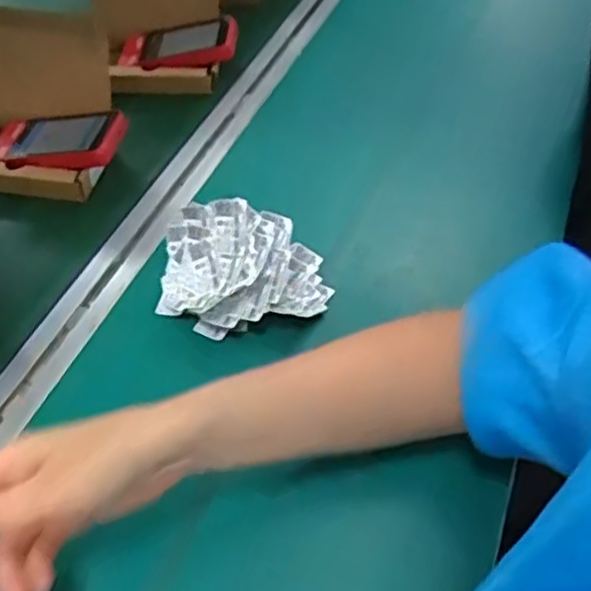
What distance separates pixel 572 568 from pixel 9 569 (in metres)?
0.264

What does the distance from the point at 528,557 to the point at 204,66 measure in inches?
23.49

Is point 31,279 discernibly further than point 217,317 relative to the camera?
Yes

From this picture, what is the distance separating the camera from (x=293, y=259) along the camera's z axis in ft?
1.873

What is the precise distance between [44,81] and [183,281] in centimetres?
25.8

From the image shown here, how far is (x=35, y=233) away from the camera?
1.934 feet

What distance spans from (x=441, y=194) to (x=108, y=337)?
3.098ft

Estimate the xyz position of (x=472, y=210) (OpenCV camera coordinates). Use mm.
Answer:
(317, -152, 1284)

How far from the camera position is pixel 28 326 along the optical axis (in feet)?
1.782

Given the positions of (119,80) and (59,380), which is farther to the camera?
(119,80)

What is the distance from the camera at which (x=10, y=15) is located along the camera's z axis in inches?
24.14

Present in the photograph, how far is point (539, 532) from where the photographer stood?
0.298m

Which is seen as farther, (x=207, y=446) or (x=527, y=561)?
(x=207, y=446)

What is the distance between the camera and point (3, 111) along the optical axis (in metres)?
0.658

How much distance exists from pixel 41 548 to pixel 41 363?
17.3 centimetres

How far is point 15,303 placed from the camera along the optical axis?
54.5 centimetres

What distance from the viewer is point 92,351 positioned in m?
0.507

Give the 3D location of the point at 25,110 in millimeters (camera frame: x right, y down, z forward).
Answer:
(-253, -174, 651)

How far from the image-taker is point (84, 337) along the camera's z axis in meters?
0.508

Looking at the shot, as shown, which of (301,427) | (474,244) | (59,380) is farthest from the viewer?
(474,244)

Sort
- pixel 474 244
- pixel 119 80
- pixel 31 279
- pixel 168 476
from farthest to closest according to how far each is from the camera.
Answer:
1. pixel 474 244
2. pixel 119 80
3. pixel 31 279
4. pixel 168 476

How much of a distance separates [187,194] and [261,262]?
0.176 meters

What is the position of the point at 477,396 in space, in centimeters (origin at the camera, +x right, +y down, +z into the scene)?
(9.8, 5.4, 38.8)
